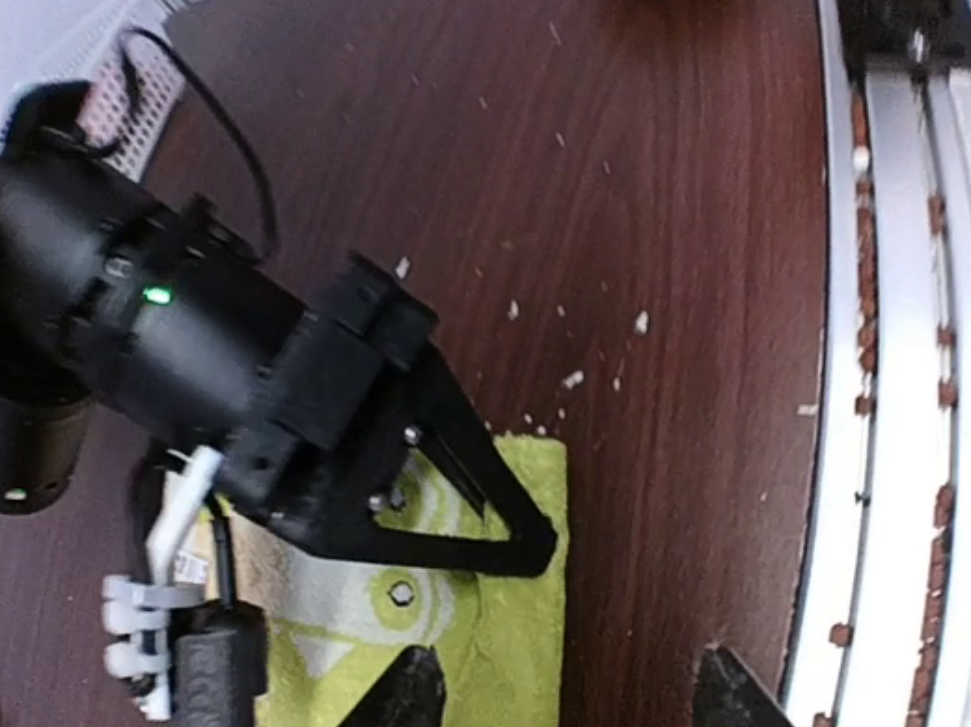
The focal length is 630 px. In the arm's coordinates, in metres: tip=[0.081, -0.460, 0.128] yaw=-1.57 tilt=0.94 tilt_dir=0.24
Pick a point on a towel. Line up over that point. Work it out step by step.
Towel: at (341, 616)
Spot straight below the gripper: (665, 666)
Offset right in the image ≈ -0.119 m
Offset up in the image ≈ 0.015 m
Image right, in the arm's axes = (cos(yaw), sin(yaw)) = (cos(-1.57), sin(-1.57)) = (0.001, -1.000)
Image up, in the arm's axes = (-sin(yaw), cos(yaw)) = (1.000, 0.001)
Move = offset right × image right + offset up × image up = -0.119 × (0.001, -1.000) + 0.015 × (1.000, 0.001) = (0.015, 0.119) m
New position = tip + move = (0.081, -0.460) + (0.015, 0.119) = (0.096, -0.341) m
Distance to move = √(0.015² + 0.119²) = 0.120 m
Lined up already (within 0.02 m)? 0.120 ≥ 0.02, so no
